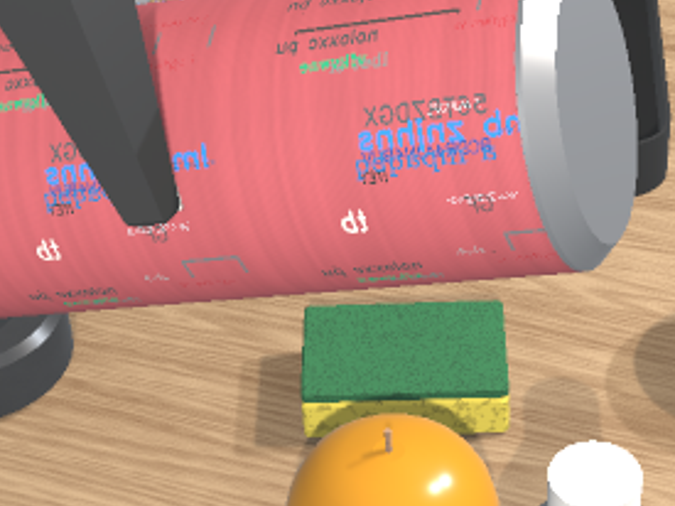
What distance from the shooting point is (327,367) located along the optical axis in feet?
2.620

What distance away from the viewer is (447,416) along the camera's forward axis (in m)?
0.793

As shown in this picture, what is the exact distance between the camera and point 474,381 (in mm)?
787

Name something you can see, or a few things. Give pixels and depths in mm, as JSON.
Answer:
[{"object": "can", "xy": [263, 146], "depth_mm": 297}, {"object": "sponge", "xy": [406, 364], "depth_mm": 797}]

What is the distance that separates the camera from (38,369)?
32.28 inches

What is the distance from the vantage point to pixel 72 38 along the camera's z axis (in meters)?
0.278

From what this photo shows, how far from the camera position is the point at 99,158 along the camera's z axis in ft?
0.963
